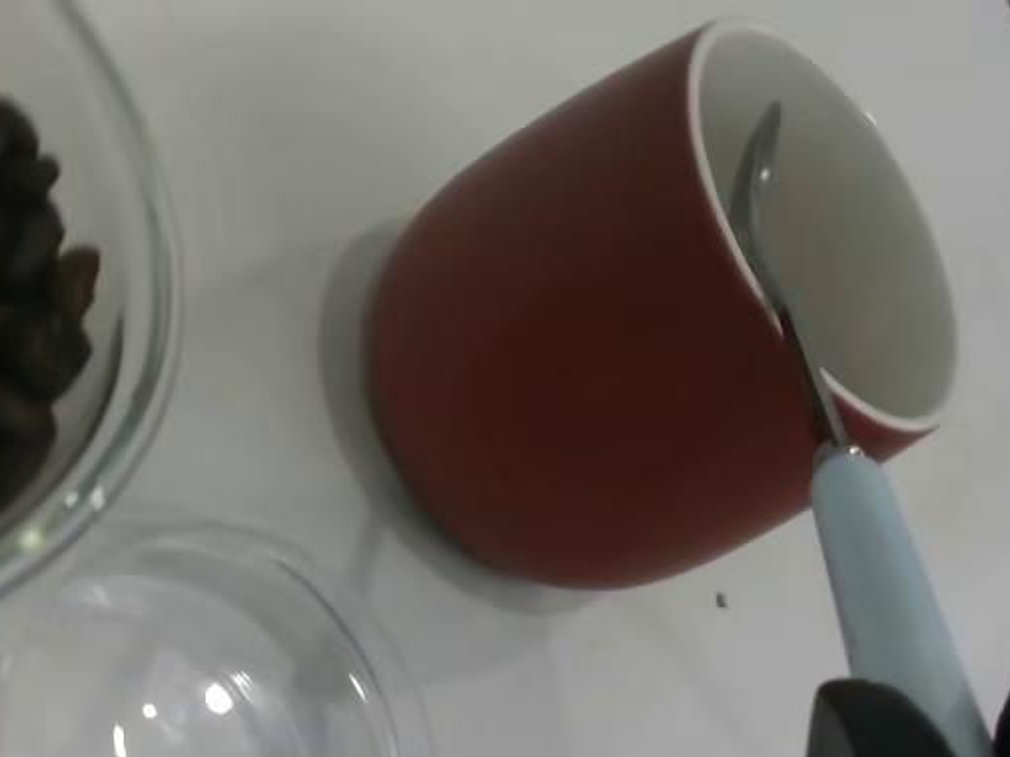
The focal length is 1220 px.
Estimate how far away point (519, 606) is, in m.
0.254
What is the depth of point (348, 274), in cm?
25.6
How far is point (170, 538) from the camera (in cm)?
20.5
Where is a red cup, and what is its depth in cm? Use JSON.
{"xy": [587, 388], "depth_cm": 20.1}
